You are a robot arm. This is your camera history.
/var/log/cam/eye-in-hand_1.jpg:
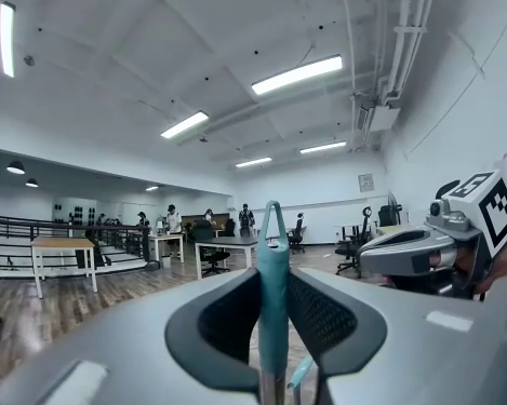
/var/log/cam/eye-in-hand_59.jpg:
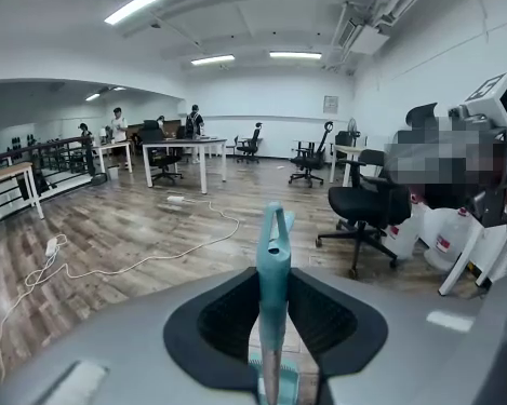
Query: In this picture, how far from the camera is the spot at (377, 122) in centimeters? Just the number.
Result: 261
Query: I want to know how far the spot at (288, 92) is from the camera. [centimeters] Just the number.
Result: 437
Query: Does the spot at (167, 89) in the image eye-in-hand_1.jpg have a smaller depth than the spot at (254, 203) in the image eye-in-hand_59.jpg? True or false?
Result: False
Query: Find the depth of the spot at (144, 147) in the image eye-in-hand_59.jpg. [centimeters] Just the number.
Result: 227
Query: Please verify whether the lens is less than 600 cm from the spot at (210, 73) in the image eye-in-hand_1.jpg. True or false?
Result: True
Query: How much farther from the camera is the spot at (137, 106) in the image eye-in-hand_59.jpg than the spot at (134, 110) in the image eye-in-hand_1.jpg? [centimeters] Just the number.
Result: 207
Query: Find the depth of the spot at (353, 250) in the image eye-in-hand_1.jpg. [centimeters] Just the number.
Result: 237
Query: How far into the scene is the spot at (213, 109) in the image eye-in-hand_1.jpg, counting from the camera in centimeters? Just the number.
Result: 330
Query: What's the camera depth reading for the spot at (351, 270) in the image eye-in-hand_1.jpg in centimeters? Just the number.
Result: 256
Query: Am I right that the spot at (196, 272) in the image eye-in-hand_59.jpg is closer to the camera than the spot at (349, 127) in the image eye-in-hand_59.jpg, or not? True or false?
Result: True
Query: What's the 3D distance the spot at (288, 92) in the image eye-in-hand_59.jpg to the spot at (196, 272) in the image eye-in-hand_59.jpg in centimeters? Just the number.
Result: 532
